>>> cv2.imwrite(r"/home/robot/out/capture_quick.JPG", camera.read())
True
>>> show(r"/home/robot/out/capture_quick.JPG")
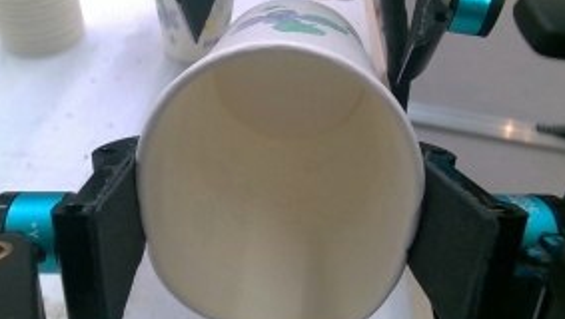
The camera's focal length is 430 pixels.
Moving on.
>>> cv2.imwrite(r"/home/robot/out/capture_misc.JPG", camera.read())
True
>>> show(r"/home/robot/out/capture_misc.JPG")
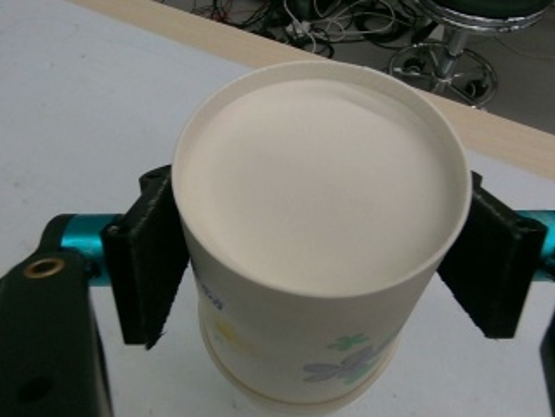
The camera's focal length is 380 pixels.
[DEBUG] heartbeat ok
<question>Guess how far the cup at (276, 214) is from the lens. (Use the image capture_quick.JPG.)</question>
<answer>0.132 metres</answer>
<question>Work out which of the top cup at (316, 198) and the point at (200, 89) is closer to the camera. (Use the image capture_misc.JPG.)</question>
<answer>the top cup at (316, 198)</answer>
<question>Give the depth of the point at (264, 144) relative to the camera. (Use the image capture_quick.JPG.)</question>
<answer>0.161 metres</answer>
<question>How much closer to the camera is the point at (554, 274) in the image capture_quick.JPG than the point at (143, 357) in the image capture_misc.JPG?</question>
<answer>0.157 metres</answer>
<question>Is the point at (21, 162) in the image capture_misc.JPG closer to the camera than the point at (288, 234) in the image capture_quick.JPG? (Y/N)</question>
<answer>N</answer>
